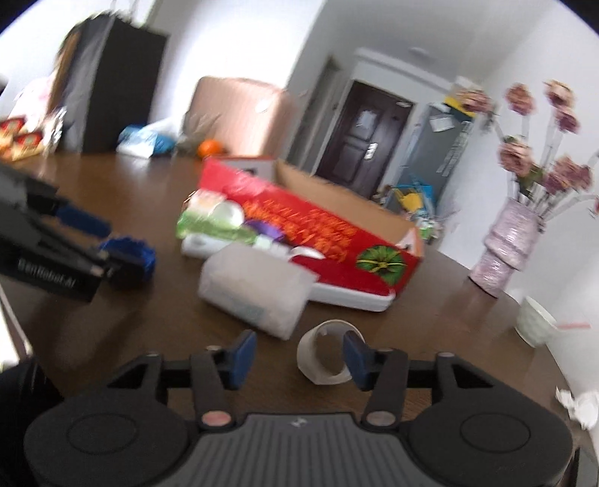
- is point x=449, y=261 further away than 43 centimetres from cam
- yes
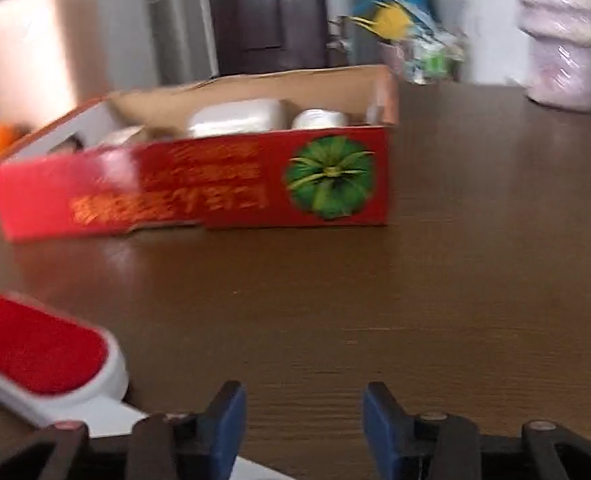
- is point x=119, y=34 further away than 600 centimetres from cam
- no
